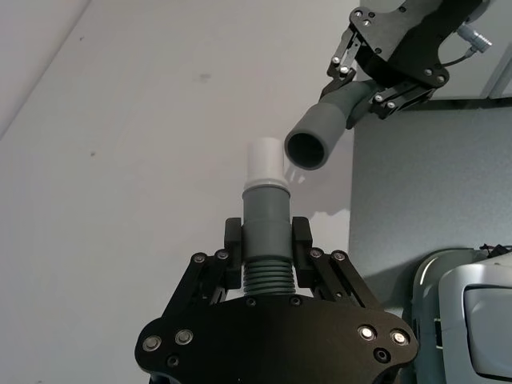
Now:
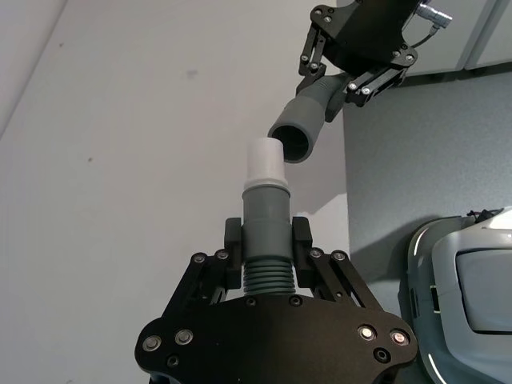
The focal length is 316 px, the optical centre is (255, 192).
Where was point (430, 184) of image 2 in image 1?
[443, 212]
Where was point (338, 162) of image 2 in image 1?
[345, 182]
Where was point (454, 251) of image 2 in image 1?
[463, 285]
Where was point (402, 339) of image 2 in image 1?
on the gripper
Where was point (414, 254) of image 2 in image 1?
[420, 283]
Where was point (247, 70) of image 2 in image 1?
[261, 78]
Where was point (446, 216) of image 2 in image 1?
[457, 247]
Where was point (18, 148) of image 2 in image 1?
[25, 136]
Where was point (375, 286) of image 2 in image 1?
hidden
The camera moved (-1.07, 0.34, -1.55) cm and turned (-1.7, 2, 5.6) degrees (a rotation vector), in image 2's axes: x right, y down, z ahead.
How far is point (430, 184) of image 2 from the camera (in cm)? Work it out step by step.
In image 1: (443, 212)
Lens distortion: small
With the camera's turn undone = (443, 212) rotated by (1.7, -2, -5.6) degrees = (429, 185)
Shift in x = 429 − 430 = -1 px, too small to triangulate
Depth by eye ≈ 125.8 cm
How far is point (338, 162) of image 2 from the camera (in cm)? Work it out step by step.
In image 1: (345, 182)
Lens distortion: small
With the camera's turn undone = (345, 182) rotated by (1.7, -2, -5.6) degrees = (332, 165)
Shift in x = 332 − 338 = -6 px, too small to triangulate
Depth by eye ≈ 34.0 cm
